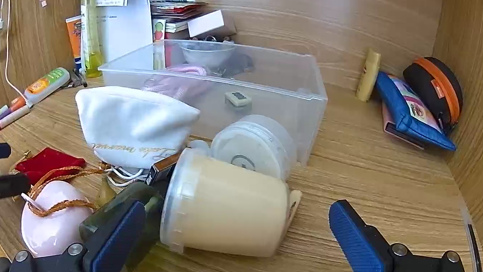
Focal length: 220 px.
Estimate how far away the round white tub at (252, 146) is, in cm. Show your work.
Real size: about 5.9 cm
Edge pixels: (220, 131), (295, 154)
Apparent size = sqrt((295 - 220)^2 + (154 - 131)^2) = 78 px
Depth = focal length * real size / apparent size = 220 * 5.9 / 78 = 16.6 cm
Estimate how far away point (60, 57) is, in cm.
36.3
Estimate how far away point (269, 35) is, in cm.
41.6
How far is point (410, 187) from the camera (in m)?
0.202
